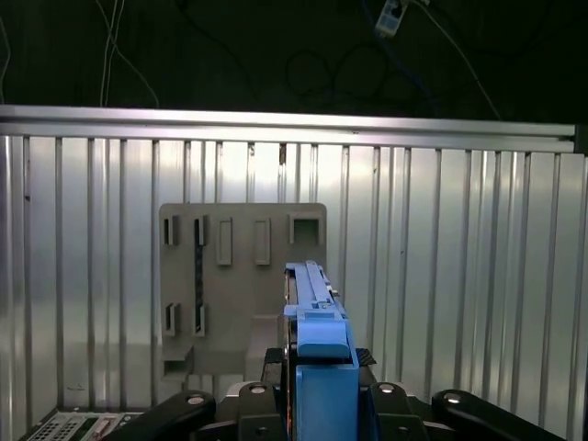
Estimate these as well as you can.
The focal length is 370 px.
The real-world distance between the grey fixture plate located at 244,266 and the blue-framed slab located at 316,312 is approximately 32.2 cm.
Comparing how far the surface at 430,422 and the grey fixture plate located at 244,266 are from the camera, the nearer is the surface at 430,422.
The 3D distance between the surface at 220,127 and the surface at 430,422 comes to 42.0 cm.
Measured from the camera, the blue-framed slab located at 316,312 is 14.0 cm away.
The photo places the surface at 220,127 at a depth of 46.2 cm.
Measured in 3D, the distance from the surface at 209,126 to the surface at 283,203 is 13.6 cm.
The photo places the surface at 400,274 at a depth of 47.5 cm.
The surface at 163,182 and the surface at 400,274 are 32.4 cm apart.
